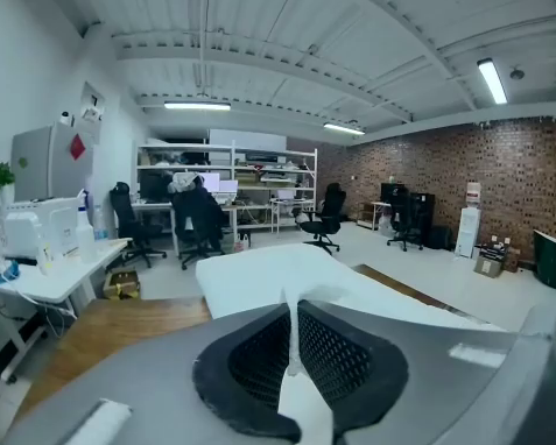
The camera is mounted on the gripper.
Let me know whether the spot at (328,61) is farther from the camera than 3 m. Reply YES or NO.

NO

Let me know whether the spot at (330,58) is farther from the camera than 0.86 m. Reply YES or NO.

YES

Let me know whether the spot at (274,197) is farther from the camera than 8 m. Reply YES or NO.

NO

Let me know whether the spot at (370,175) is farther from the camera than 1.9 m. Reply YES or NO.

YES

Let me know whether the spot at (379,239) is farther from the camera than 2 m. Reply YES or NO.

YES

